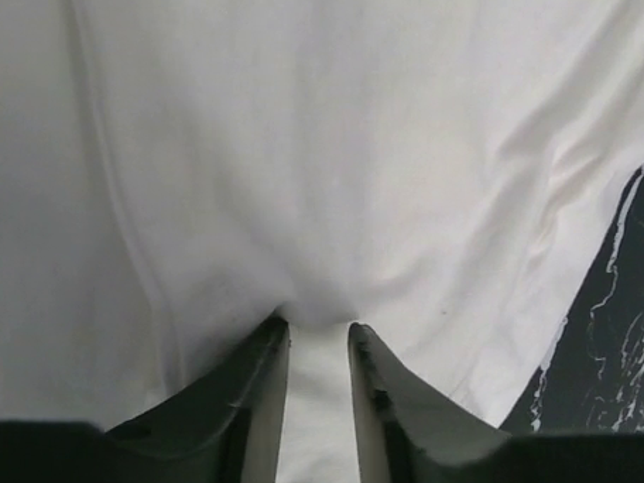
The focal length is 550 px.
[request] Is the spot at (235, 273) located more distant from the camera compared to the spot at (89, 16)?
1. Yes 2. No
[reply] 1
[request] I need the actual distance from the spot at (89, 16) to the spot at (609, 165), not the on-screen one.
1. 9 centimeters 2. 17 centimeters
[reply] 2
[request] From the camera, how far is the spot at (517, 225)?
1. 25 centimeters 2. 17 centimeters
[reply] 2
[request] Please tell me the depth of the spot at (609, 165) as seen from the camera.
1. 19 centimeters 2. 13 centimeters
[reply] 1
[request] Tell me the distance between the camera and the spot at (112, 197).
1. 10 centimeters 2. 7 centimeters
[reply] 1
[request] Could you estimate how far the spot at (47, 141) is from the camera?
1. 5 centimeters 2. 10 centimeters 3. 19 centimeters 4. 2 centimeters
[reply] 2
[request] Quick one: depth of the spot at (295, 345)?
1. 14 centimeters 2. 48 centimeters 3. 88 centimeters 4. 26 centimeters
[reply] 1
